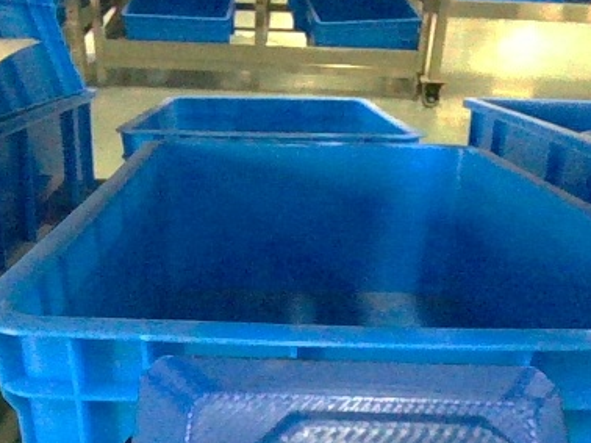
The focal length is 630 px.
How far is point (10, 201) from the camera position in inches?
28.03

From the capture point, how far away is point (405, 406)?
6.5cm

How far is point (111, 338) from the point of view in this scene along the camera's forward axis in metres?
0.208

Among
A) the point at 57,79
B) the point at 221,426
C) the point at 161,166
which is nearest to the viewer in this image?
the point at 221,426

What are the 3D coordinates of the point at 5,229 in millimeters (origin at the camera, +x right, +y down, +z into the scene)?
(-323, 8, 693)

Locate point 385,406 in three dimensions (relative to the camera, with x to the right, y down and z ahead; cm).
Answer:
(0.9, 1.9, 6.4)

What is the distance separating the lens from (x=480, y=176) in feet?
1.923

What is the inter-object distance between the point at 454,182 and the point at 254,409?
23.42 inches

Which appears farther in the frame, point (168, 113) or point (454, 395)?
point (168, 113)

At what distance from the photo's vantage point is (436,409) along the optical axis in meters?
0.065

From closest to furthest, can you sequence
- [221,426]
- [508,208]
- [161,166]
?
[221,426]
[508,208]
[161,166]

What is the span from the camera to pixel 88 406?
0.733 ft

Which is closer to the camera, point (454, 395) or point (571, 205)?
point (454, 395)

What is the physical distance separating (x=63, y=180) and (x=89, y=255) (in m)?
0.626

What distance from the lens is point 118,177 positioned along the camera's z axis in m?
0.457

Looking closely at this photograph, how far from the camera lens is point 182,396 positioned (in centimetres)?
6.4

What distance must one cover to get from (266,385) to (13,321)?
0.176 m

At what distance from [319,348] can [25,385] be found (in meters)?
0.108

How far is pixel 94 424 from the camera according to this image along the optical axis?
8.95 inches

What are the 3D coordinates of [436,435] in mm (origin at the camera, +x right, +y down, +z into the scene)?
(15, 22, 64)

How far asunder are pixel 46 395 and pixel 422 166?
0.480 m

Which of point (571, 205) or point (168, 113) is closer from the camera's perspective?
point (571, 205)
